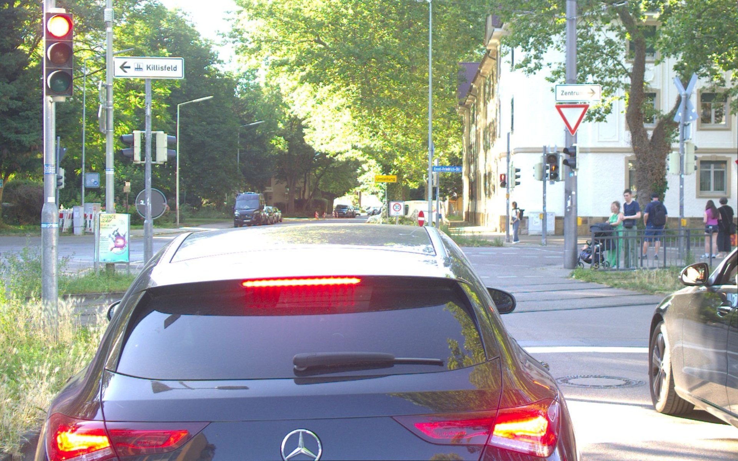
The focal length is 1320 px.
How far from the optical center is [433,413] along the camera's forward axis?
11.9 ft

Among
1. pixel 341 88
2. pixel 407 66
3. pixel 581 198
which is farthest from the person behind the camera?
pixel 341 88

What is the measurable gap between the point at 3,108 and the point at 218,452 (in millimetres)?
56924

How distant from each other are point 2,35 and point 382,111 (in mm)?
18232

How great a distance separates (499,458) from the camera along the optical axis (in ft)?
12.1

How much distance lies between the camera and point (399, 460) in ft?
11.7

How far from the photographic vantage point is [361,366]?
3.83 metres

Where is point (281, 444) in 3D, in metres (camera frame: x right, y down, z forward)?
(-0.23, 0.59, 3.59)

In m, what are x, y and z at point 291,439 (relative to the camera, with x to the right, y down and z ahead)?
(-0.20, 0.58, 3.59)

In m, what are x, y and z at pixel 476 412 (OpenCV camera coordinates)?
(0.32, 0.54, 3.80)

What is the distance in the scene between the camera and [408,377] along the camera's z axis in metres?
3.81

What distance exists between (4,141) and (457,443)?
57.8 meters

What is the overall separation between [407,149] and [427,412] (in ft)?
193

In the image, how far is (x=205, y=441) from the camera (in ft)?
12.1

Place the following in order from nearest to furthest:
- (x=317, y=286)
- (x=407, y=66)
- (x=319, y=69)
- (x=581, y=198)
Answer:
(x=317, y=286) → (x=581, y=198) → (x=407, y=66) → (x=319, y=69)

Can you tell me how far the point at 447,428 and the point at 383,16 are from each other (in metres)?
59.1

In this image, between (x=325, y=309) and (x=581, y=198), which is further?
(x=581, y=198)

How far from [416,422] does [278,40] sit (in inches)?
2480

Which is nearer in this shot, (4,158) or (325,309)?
(325,309)

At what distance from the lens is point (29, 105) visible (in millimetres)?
61438

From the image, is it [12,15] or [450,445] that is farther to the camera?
[12,15]

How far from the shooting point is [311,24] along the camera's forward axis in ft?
221

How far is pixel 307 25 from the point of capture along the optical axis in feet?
214
